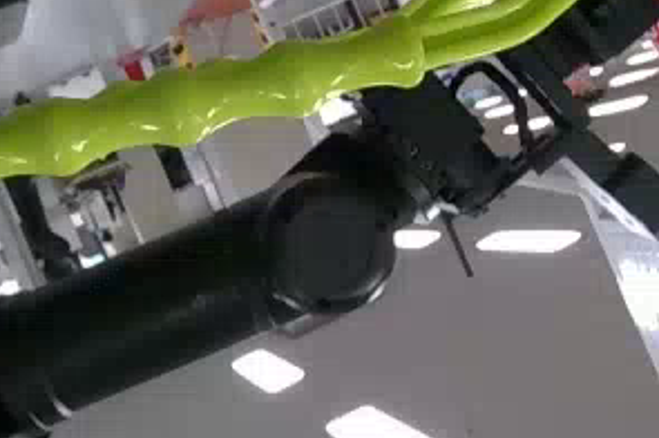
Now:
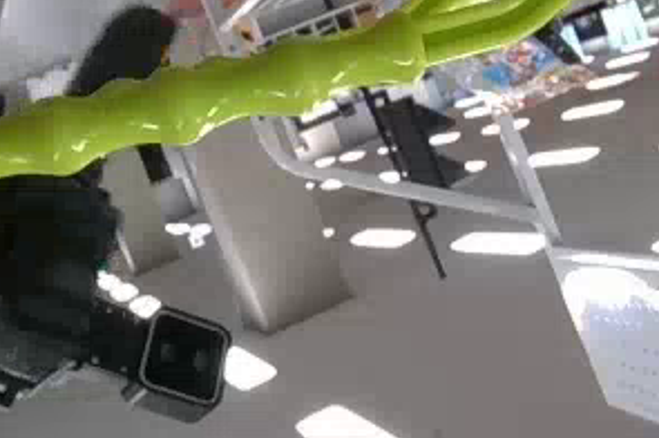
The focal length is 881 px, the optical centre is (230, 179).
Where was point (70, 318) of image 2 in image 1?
moved
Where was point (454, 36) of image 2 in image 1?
moved
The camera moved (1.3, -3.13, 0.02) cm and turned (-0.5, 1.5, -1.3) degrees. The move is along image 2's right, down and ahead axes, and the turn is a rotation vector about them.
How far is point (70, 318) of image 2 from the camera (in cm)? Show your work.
Same point in image 1: it moved, so can't triangulate
Estimated depth ≈ 38.9 cm
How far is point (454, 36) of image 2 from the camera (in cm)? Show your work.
Same point in image 1: it moved, so can't triangulate
Estimated depth ≈ 16.2 cm
